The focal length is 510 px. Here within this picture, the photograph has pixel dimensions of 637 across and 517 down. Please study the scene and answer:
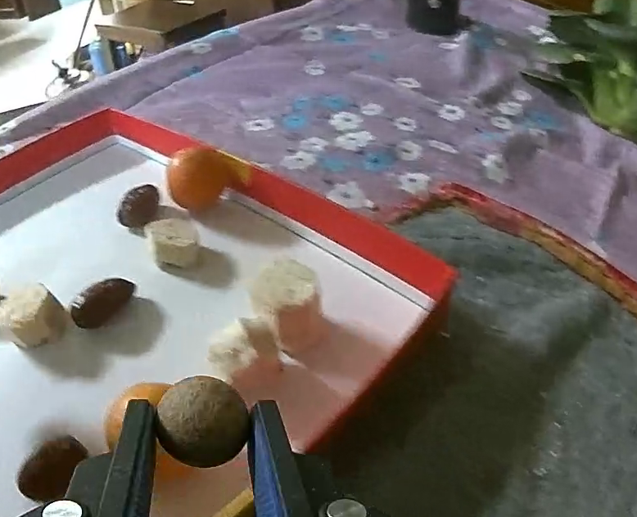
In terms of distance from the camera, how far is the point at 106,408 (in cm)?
17.5

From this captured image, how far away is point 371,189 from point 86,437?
0.209m

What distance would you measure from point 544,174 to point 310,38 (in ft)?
0.874

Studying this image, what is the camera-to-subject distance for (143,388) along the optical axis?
15.6cm

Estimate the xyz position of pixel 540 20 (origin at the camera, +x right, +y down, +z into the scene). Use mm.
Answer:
(304, -301, 558)

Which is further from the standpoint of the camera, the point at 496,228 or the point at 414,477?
the point at 496,228

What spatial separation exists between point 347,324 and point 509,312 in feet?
0.268

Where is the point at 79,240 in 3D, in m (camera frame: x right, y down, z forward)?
(-0.127, -0.011, 0.249)

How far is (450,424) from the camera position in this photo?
18.9cm

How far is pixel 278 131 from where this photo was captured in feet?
1.133

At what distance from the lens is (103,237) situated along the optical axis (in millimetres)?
250

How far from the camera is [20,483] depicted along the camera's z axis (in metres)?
0.135

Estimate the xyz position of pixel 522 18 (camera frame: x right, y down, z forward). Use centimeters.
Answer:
(27.8, -30.2, 56.1)

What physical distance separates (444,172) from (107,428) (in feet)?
0.818

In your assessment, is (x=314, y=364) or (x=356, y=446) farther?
(x=314, y=364)

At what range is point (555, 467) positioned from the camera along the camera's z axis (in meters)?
0.178

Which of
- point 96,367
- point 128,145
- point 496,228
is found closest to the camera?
point 96,367

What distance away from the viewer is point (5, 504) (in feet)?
0.459

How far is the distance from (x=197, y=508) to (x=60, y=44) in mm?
3034

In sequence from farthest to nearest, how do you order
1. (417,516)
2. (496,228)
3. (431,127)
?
1. (431,127)
2. (496,228)
3. (417,516)

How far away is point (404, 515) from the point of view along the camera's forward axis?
6.35 inches

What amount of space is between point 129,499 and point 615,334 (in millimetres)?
235

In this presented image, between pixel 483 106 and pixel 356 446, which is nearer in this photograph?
pixel 356 446
